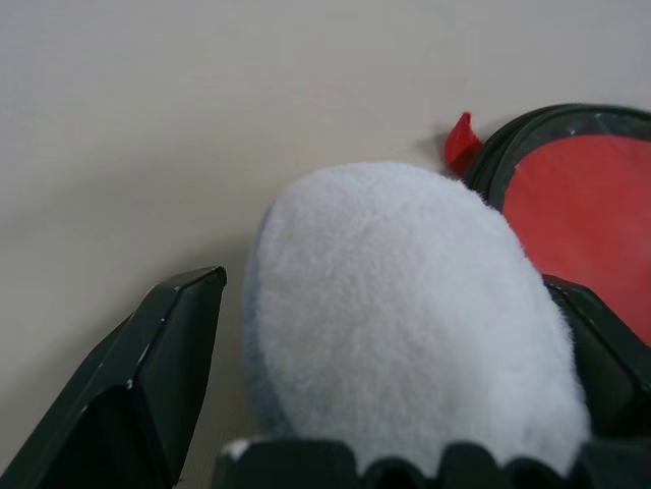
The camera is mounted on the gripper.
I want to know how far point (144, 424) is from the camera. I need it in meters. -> 0.061 m
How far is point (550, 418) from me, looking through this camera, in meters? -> 0.062 m
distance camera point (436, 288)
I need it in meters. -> 0.064 m
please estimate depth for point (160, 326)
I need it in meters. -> 0.067 m
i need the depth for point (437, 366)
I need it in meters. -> 0.059 m
